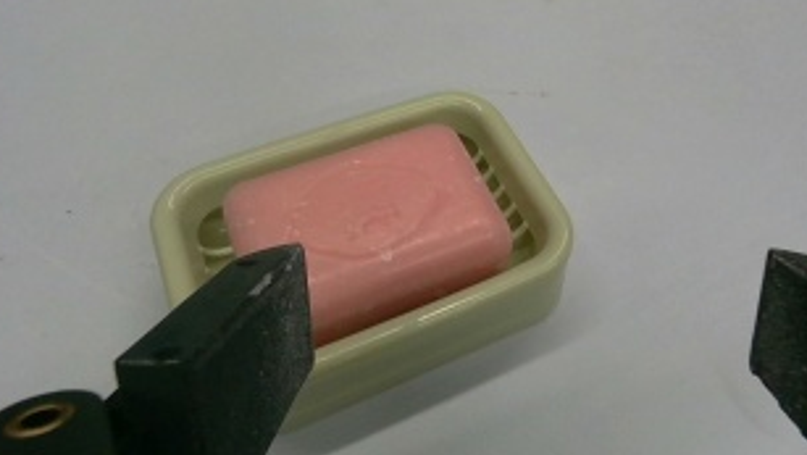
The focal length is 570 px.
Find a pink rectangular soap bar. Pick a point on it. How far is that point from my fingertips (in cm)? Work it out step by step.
Where the fingertips would meet: pixel (524, 282), depth ≈ 11.4 cm
Pink rectangular soap bar: pixel (385, 206), depth ≈ 16.8 cm
Forward = object depth − fingertip depth = 16.8 − 11.4 = 5.4 cm
Right of the fingertips ≈ -3.6 cm
Down from the fingertips ≈ -1.9 cm
Straight-line distance = √(forward² + right² + down²) = √(5.4² + (-3.6)² + (-1.9)²) = 6.8 cm
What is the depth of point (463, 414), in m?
0.182
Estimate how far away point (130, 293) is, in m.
0.197
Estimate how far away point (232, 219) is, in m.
0.166
